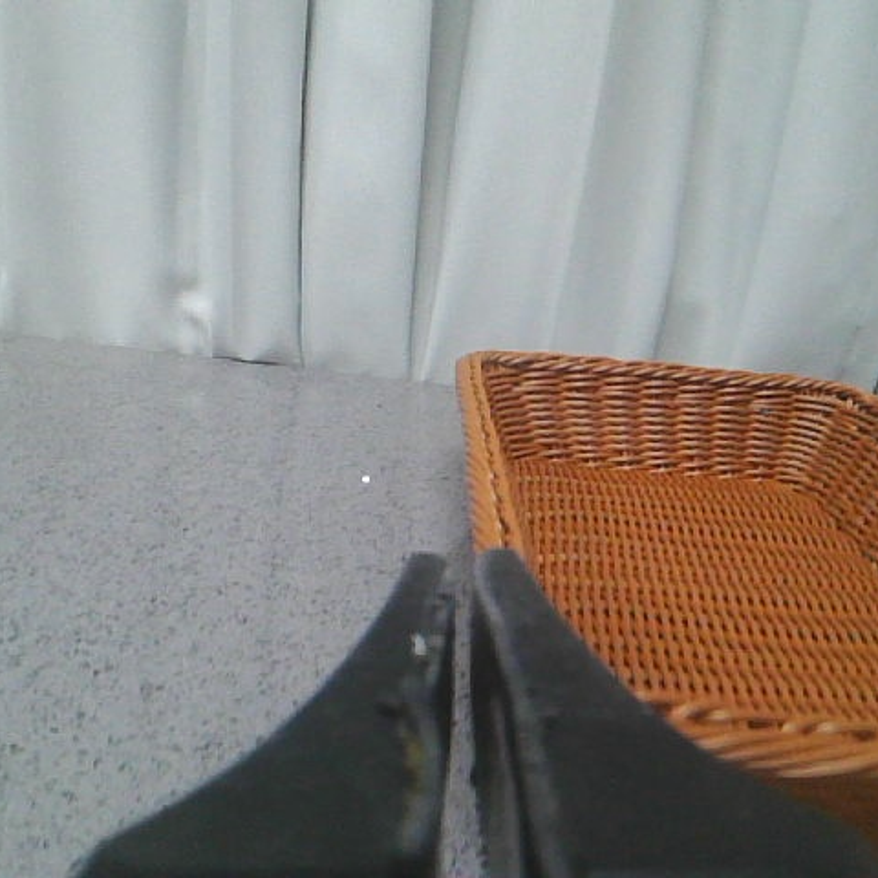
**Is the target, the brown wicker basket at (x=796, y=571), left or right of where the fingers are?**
right

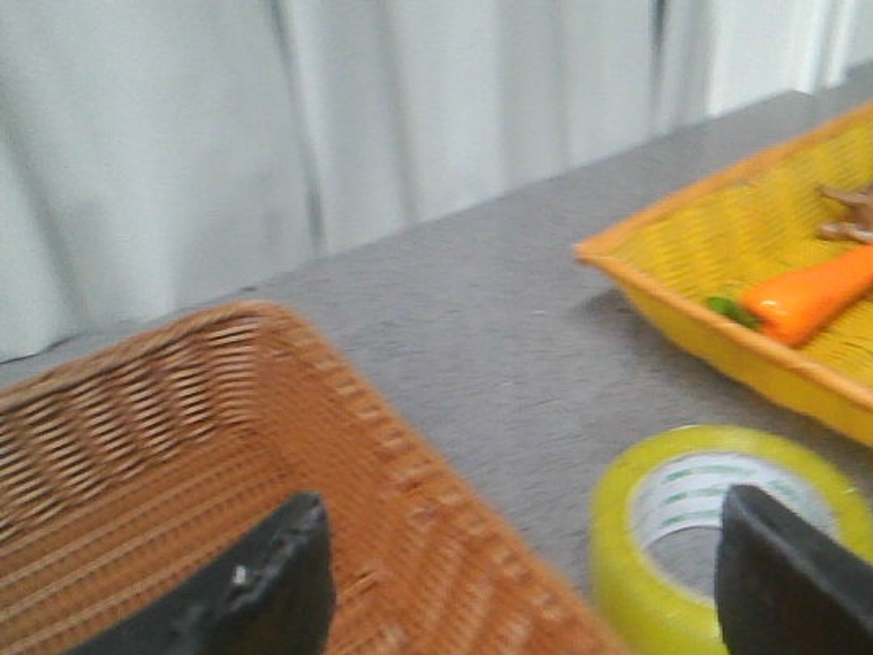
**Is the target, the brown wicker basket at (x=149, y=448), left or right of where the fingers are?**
left

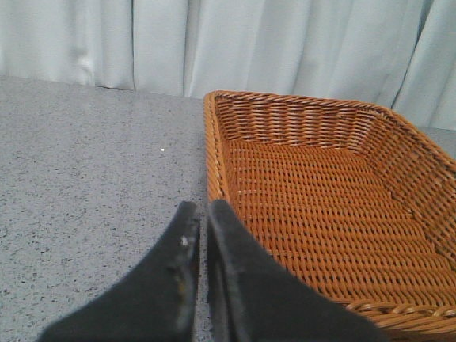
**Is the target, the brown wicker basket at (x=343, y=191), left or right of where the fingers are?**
right

